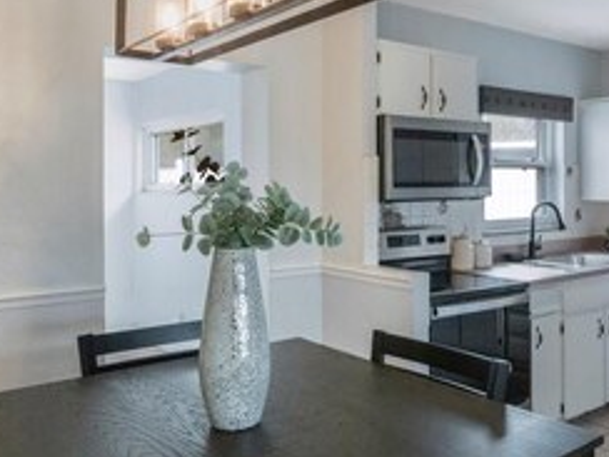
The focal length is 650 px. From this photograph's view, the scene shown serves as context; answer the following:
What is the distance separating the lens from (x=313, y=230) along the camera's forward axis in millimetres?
1437

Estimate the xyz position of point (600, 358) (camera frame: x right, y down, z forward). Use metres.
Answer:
(1.68, 0.73, 3.60)

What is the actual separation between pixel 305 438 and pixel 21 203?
157cm

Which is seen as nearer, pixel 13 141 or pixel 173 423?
pixel 173 423

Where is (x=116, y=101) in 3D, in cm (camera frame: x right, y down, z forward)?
(-146, -101, 513)

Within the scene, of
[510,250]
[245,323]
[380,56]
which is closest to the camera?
[245,323]

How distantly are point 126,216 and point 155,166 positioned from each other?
1.55 ft

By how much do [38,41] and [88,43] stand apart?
0.18m

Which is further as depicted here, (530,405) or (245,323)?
(530,405)

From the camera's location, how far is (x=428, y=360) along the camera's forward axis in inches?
70.2

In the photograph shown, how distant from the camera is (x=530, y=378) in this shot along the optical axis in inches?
126

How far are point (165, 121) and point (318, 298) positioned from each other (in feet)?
7.57

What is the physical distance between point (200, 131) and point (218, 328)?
3.18 m

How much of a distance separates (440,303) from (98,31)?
1825 mm

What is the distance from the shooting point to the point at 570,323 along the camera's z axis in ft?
11.2

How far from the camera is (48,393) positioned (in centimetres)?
174

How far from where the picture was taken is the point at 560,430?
139 centimetres

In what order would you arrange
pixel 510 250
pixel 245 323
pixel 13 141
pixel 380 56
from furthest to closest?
pixel 510 250 > pixel 380 56 > pixel 13 141 > pixel 245 323

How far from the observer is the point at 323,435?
1433mm

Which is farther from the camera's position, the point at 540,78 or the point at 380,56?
the point at 540,78

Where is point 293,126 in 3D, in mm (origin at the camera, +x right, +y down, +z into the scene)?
(-45, -505, 3129)

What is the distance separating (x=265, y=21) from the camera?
153 cm

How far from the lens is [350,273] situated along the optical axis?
10.2 ft
